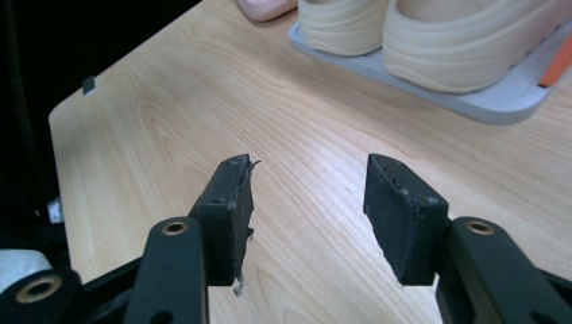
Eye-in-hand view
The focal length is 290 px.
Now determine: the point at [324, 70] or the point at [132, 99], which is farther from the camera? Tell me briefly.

The farther one is the point at [132, 99].

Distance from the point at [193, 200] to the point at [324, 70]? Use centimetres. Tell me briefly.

They're about 17.0cm apart.

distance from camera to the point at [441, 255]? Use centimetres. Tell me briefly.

The point at [441, 255] sits about 7.1cm away.

